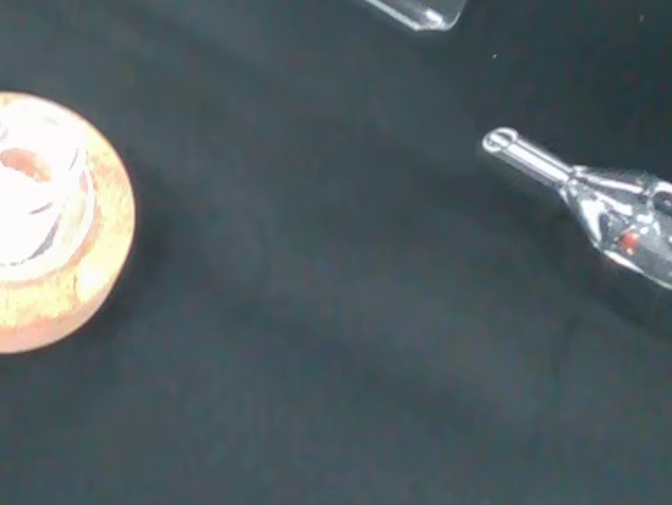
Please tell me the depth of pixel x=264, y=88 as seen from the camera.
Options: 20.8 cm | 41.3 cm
41.3 cm
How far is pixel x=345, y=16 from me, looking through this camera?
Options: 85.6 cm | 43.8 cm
43.8 cm
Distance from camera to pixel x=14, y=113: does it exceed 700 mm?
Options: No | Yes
No
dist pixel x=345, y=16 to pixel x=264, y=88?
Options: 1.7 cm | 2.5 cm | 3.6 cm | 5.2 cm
5.2 cm
